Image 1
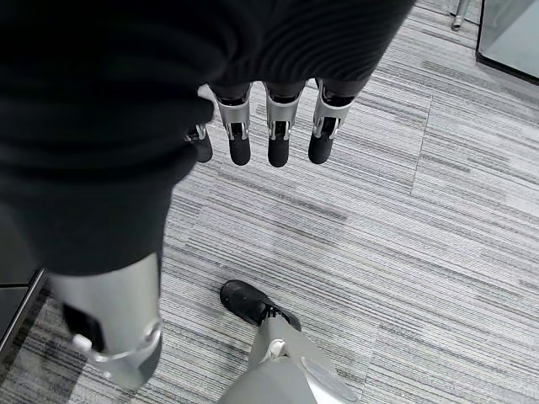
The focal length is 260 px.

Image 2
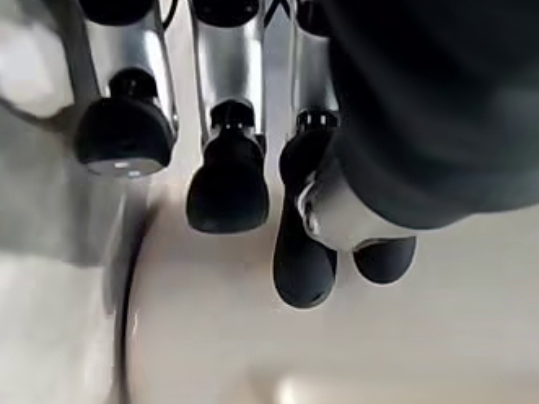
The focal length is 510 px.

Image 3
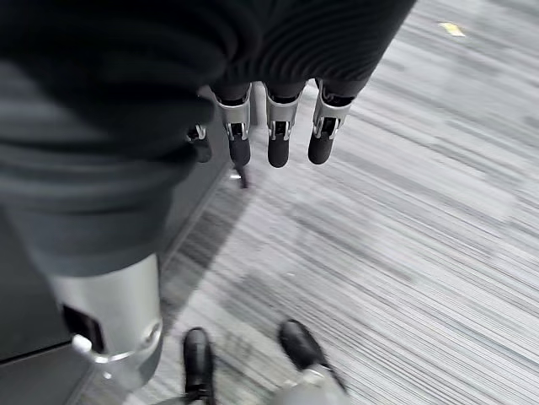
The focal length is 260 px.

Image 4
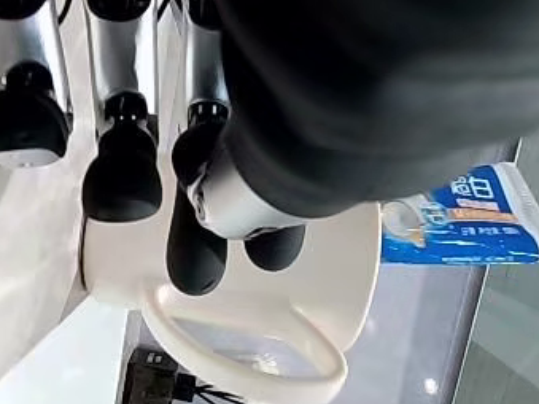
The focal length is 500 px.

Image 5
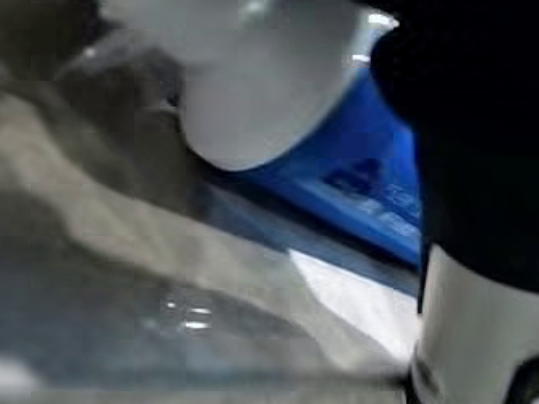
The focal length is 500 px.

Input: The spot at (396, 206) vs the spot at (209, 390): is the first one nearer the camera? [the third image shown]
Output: no
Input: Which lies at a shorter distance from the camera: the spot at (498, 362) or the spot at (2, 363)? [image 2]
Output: the spot at (2, 363)
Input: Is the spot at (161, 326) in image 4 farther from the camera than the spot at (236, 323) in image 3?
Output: no
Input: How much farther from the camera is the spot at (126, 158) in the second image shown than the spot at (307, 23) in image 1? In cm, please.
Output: 5.7 centimetres
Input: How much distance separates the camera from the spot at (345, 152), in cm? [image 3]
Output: ~68.0 centimetres
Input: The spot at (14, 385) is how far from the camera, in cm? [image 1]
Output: ~50.4 centimetres
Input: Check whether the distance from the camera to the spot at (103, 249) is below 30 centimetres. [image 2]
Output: yes
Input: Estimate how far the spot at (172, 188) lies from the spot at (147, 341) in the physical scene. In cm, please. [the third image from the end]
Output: ~5.1 centimetres
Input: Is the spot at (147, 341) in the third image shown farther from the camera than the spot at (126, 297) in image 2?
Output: no
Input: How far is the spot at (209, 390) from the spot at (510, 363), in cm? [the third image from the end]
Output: ~60.3 centimetres
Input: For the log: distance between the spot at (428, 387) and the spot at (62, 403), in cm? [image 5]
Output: ~6.8 centimetres
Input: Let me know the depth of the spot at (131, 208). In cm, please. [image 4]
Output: ~14.2 centimetres
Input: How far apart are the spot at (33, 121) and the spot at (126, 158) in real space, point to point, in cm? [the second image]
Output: ~2.1 centimetres
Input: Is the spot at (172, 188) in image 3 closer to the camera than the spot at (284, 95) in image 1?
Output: yes
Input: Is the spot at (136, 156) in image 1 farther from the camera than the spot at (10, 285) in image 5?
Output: no
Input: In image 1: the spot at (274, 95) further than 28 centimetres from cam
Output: no
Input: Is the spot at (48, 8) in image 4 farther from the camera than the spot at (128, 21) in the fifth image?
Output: yes
